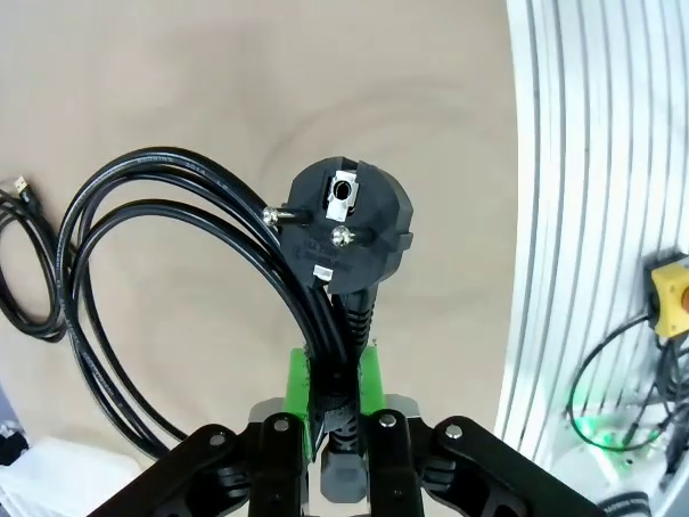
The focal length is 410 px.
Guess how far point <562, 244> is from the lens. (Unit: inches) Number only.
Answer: 16.4
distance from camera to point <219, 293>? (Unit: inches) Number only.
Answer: 12.1
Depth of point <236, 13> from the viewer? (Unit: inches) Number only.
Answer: 9.3
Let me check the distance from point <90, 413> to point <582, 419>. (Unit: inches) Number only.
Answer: 24.9
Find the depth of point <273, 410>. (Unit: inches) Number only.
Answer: 4.3
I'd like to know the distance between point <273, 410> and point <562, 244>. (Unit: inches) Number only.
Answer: 16.0
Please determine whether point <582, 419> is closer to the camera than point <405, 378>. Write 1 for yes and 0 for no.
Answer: 0
